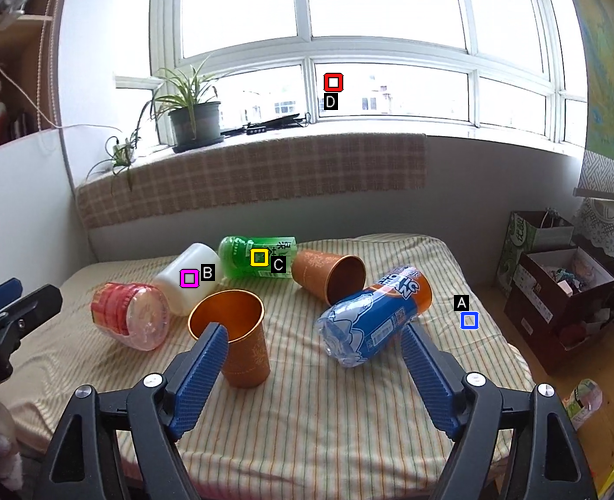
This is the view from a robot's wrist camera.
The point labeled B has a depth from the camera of 34 cm.
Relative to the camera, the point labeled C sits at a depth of 39 cm.
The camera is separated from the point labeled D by 110 cm.
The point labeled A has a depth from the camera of 28 cm.
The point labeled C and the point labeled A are 30 cm apart.
